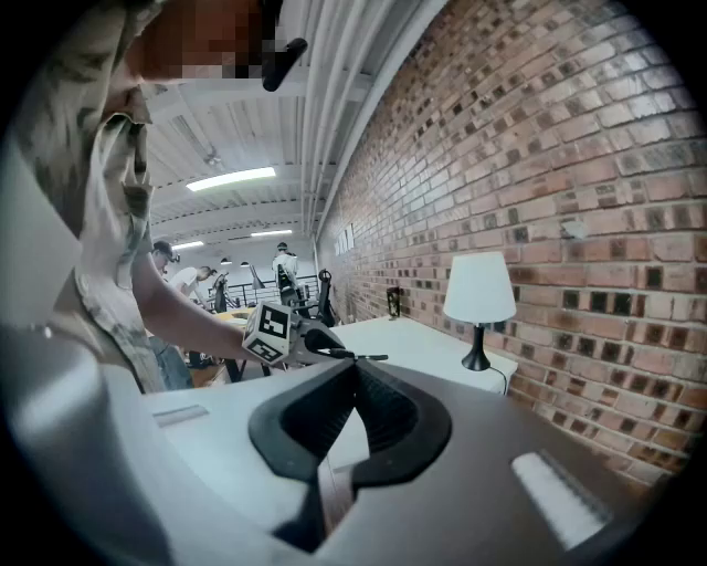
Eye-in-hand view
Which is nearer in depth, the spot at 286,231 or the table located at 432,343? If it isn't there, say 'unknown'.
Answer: The table located at 432,343.
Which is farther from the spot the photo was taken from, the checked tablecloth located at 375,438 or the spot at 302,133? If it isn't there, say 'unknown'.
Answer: unknown
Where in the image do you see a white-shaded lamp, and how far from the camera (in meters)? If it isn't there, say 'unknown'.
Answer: 479,291, 0.36 metres
